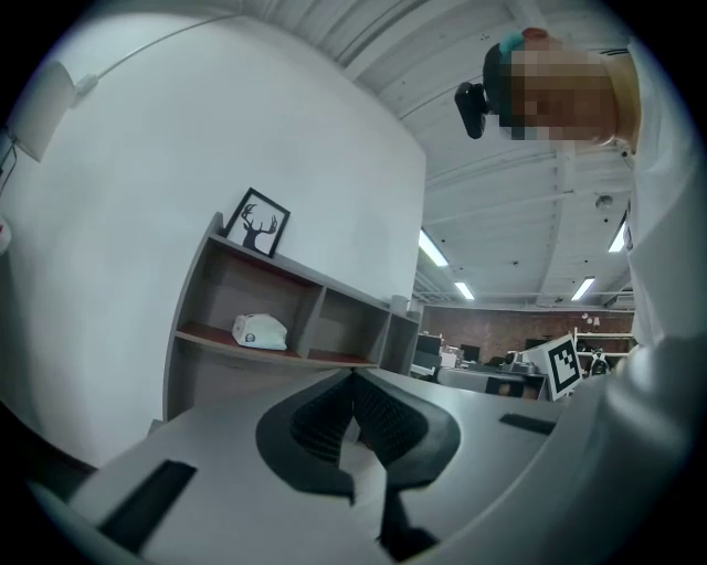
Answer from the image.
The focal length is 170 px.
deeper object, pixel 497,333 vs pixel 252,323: pixel 497,333
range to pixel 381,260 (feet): 3
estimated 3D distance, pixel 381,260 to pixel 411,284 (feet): 1
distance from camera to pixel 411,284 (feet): 3
